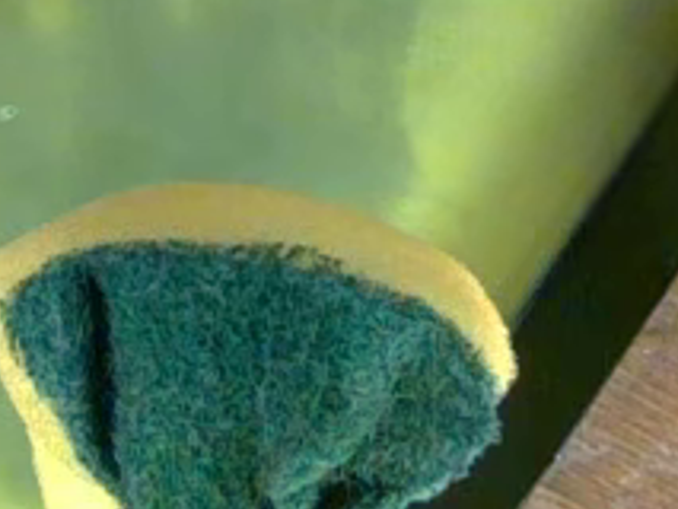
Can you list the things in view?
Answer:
A yellow and green sponge, a shiny green surface, a dark diagonal band and a brown wood-like surface.
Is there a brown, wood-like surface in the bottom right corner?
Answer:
Yes, there is.
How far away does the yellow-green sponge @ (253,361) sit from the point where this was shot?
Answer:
9.0 centimetres
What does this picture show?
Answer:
A close-up of a yellow sponge with a dark green scouring side, in front of a blurry, shiny green surface with a dark edge.
